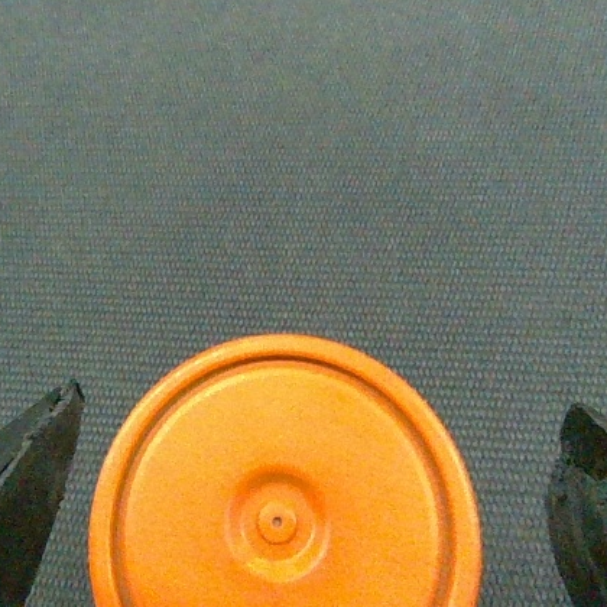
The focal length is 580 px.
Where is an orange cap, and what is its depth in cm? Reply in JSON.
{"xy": [282, 473], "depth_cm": 7.5}
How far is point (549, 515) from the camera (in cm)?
9.7
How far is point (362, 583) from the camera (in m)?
0.070
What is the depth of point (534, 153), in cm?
18.2
